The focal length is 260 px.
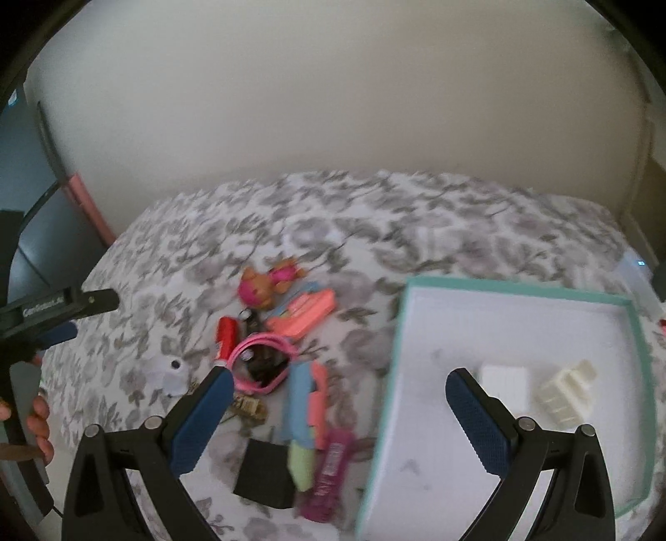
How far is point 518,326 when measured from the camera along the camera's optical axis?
0.647 feet

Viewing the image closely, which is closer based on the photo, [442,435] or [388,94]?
[442,435]

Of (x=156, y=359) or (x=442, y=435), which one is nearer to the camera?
(x=442, y=435)

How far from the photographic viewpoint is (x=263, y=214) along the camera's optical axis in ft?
1.336

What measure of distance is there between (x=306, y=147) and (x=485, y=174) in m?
0.360

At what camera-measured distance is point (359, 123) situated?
1.311 ft

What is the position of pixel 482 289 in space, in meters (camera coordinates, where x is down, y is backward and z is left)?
(-0.003, -0.213, -0.135)

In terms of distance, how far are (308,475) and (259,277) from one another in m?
0.195

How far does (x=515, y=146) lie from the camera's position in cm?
32.0

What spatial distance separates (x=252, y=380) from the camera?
8.45 inches

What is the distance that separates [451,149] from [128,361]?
0.628 meters

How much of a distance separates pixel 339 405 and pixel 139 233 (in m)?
0.693

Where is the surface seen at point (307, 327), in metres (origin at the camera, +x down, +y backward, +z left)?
(0.032, -0.237, 0.028)

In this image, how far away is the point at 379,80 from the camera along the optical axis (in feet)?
1.066

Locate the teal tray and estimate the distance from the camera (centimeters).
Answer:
(516, 289), 20.0 centimeters

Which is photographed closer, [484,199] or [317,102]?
[484,199]

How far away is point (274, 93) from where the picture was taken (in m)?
0.386

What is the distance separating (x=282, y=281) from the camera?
25.1cm
